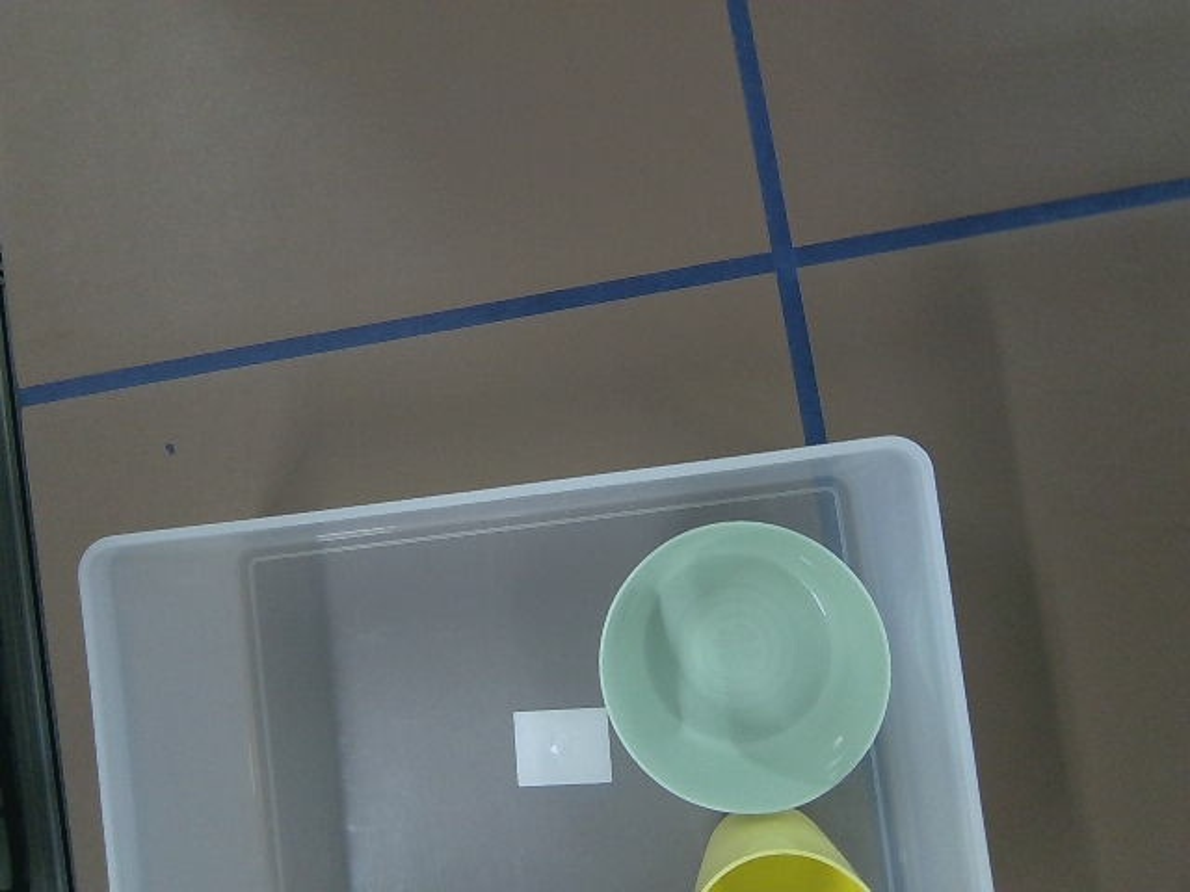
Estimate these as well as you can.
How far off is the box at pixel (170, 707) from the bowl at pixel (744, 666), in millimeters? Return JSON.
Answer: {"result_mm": 280}
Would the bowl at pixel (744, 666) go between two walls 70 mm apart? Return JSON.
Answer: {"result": false}
